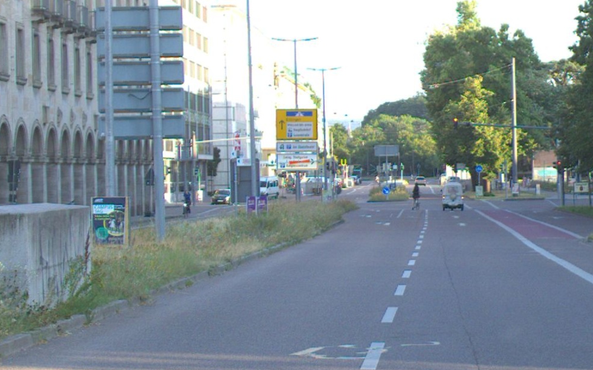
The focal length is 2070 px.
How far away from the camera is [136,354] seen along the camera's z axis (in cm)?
1952

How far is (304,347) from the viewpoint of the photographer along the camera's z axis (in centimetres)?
2055

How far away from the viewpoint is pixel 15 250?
20341 mm

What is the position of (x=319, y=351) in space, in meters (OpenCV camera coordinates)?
(0.22, 1.59, 19.86)

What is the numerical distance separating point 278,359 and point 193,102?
25.1 meters

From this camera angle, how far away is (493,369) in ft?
59.0

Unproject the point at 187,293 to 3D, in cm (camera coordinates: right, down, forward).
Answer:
(-151, 148, 2868)

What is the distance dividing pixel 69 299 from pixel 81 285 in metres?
1.49

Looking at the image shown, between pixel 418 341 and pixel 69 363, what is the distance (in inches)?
175

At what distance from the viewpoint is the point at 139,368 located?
58.8 feet

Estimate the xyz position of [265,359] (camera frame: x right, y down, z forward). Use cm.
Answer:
(-29, 158, 1889)

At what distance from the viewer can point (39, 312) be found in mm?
18612

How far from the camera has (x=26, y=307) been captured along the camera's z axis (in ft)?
66.5

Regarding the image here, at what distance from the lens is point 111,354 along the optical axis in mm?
19326

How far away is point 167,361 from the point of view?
18.7 m
